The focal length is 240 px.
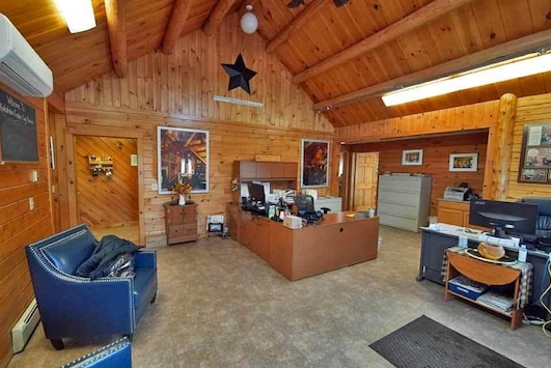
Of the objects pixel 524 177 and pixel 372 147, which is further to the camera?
pixel 372 147

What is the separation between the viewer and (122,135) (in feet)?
13.5

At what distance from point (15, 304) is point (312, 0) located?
5465 millimetres

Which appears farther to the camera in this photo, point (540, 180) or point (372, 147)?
point (372, 147)

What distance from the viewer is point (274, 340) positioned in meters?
2.10

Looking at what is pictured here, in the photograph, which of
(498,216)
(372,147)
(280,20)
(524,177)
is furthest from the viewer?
(372,147)

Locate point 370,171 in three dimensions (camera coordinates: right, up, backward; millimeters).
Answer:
(3236, 428, -8507)

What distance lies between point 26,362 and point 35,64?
2.28 meters

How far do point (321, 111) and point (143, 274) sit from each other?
5.60m

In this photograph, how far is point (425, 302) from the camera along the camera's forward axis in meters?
2.84

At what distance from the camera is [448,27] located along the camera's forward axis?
3487 millimetres

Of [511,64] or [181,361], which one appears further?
[511,64]

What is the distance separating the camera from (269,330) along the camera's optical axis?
223 cm

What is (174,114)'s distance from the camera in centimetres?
456

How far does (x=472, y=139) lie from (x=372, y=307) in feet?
16.2

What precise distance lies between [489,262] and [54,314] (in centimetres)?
391

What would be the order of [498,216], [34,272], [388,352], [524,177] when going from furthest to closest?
[524,177]
[498,216]
[388,352]
[34,272]

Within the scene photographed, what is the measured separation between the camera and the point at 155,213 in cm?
448

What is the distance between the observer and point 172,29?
11.3 ft

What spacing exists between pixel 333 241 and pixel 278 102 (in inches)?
147

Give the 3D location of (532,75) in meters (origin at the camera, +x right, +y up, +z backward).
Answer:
(3.67, 1.57, -3.70)

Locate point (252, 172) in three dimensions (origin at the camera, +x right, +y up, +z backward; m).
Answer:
(-0.51, 0.24, -5.04)

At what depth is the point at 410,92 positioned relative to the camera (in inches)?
176
